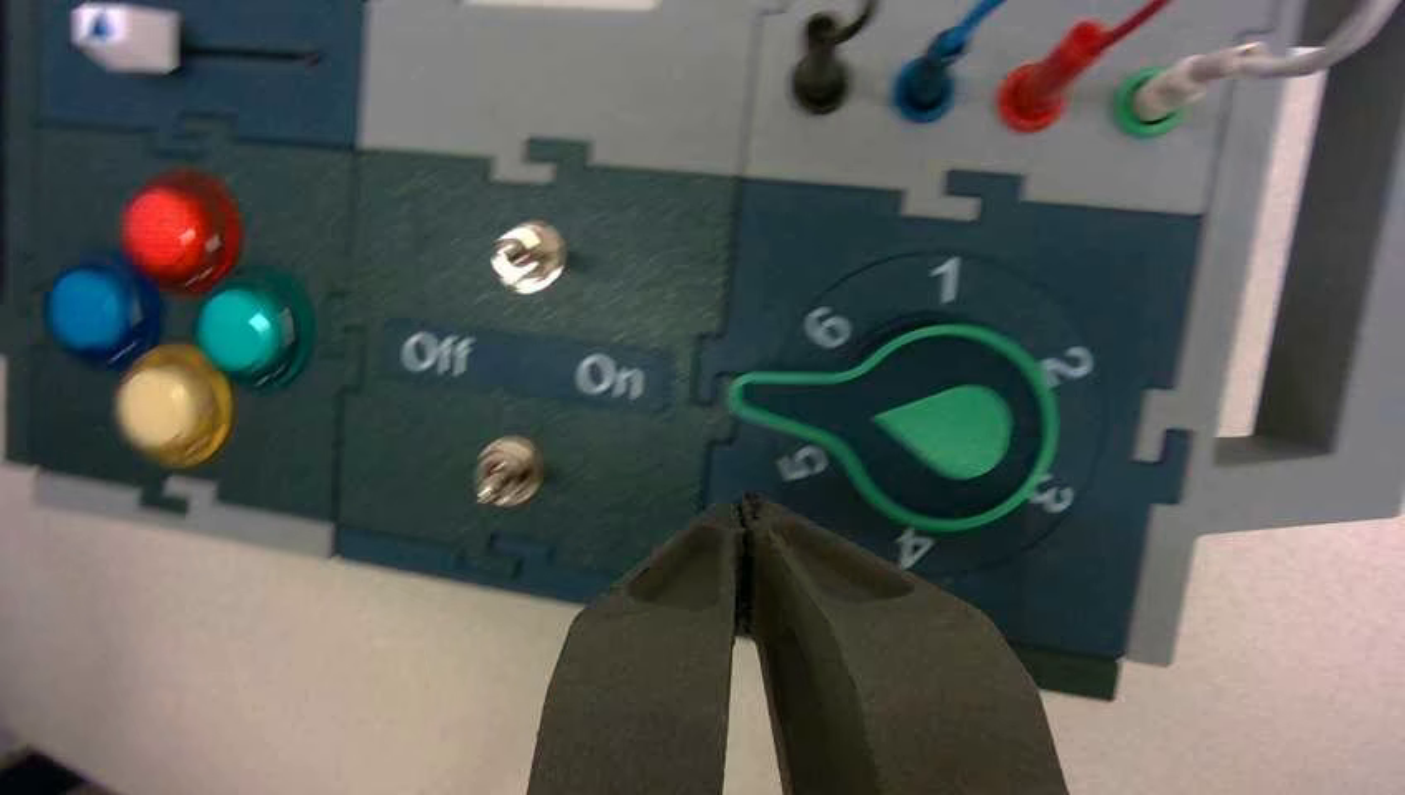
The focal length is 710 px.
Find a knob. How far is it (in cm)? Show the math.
Position in the image: (946, 428)
Endpoints: (878, 349), (926, 530)
Span in the image = sqrt((926 - 878)^2 + (530 - 349)^2) = 187 px
Physical span ≈ 3.8 cm
Distance from the camera = focal length * physical span / span in the image = 710 * 3.8 / 187 = 14.4 cm
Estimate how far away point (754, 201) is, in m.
0.16
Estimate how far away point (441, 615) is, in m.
0.28
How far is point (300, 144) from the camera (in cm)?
18.1
